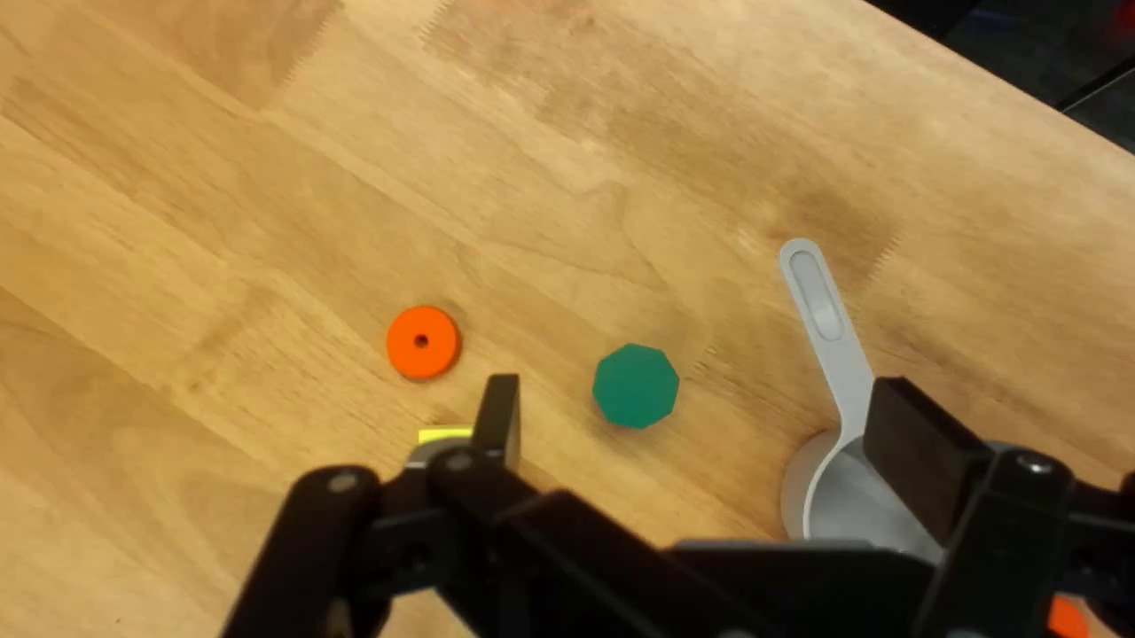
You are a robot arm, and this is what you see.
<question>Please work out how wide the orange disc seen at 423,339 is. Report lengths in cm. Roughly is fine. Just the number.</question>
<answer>4</answer>
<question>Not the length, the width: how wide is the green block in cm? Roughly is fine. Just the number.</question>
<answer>4</answer>
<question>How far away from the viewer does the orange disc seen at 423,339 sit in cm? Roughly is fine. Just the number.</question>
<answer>34</answer>
